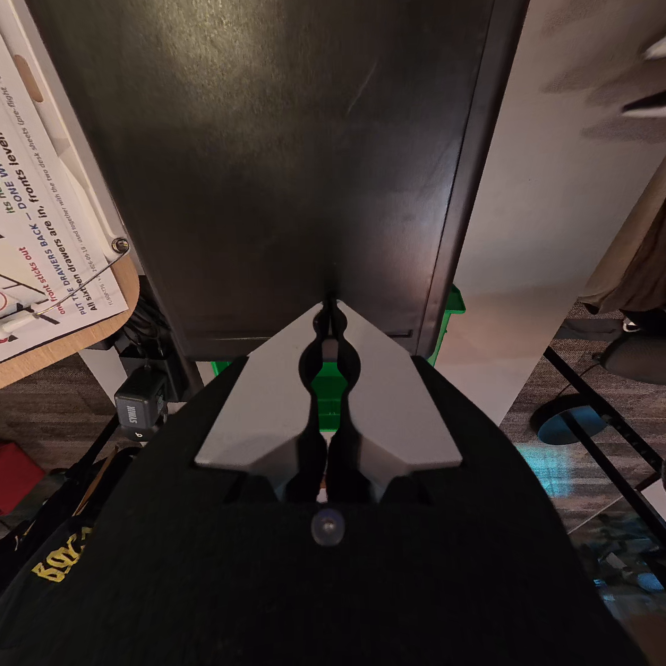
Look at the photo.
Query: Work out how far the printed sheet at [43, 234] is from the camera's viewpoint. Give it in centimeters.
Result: 18.5 centimeters
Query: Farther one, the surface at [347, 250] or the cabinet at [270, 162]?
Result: the surface at [347, 250]
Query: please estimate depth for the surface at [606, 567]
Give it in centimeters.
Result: 286.5 centimeters
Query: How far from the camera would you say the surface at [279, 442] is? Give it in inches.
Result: 2.7 inches
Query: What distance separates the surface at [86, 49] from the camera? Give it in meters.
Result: 0.092 meters
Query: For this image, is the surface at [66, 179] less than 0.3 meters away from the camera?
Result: yep
